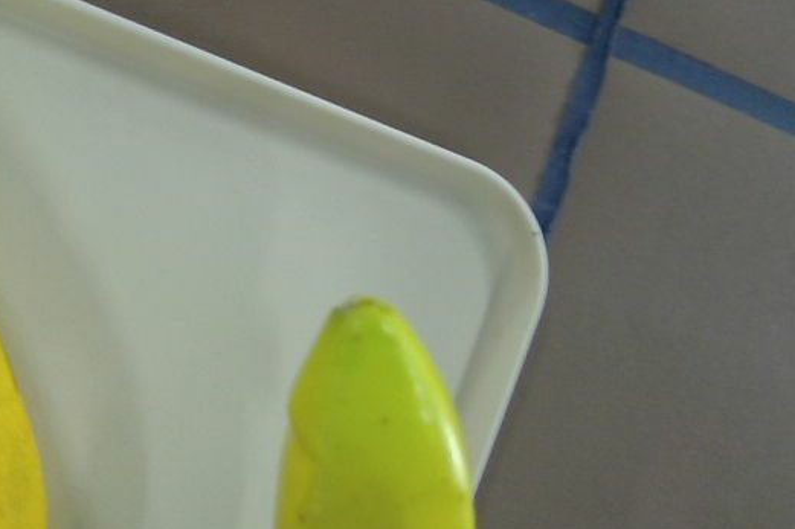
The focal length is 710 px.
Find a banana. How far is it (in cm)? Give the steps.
Pixel: (376, 525)
Edge pixels: (283, 459), (466, 459)
Apparent span = 466 - 283 = 183 px
Actual span ≈ 3.8 cm
Depth = focal length * actual span / apparent span = 710 * 3.8 / 183 = 14.7 cm
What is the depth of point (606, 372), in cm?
22.9
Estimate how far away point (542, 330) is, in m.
0.225
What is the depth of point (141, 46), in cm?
19.6
